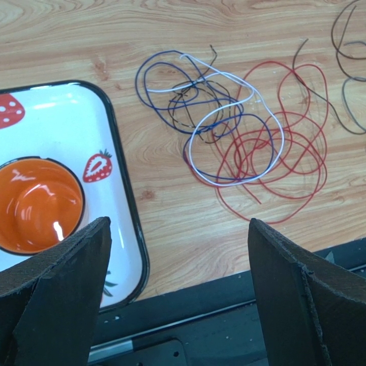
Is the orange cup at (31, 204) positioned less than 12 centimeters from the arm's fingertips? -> nope
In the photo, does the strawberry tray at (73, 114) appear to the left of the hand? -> yep
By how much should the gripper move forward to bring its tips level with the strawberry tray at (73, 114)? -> 234 millimeters
